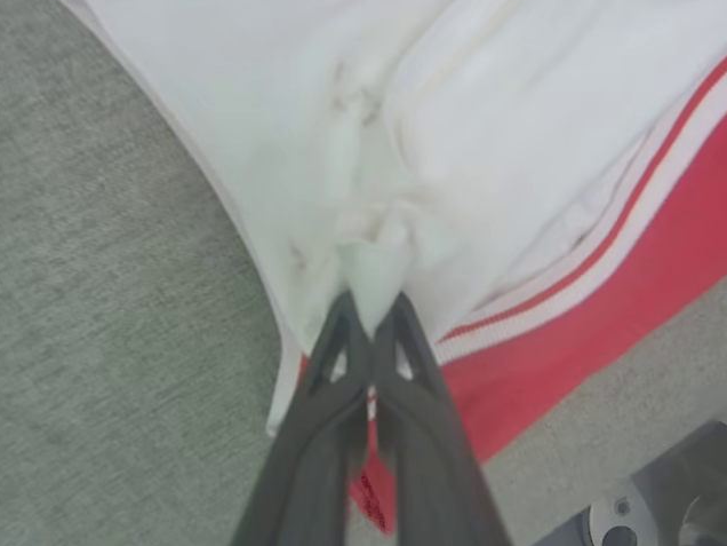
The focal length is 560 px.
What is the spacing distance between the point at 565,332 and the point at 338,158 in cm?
8.0

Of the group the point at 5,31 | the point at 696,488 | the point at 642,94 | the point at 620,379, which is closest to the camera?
the point at 5,31

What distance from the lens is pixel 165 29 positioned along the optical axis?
120 mm

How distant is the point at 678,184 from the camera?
5.91 inches

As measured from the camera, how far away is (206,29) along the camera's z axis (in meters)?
0.121

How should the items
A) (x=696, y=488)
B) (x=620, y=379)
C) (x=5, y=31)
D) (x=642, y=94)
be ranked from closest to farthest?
(x=5, y=31)
(x=642, y=94)
(x=620, y=379)
(x=696, y=488)

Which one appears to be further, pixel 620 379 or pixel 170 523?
pixel 620 379

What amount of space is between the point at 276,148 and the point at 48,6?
0.056 m

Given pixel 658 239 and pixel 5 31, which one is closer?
pixel 5 31

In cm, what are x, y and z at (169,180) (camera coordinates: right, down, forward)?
(-4.4, -2.1, 12.9)

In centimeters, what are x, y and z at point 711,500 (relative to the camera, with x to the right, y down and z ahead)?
(24.0, 15.8, 37.2)

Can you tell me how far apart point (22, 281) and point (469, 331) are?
10.5 centimetres

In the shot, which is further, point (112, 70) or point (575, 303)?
point (575, 303)

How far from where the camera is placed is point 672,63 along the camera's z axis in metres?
0.140

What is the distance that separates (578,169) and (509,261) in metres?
0.030

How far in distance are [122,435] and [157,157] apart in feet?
0.218

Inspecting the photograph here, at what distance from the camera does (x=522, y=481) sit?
0.175 meters

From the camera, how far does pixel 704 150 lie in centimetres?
15.0

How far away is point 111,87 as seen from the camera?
124 mm

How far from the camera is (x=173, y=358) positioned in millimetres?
136

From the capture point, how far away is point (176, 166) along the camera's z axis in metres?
0.129

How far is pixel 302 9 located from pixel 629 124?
8.6cm

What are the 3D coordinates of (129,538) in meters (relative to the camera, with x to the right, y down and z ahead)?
(-0.058, 0.066, 0.142)
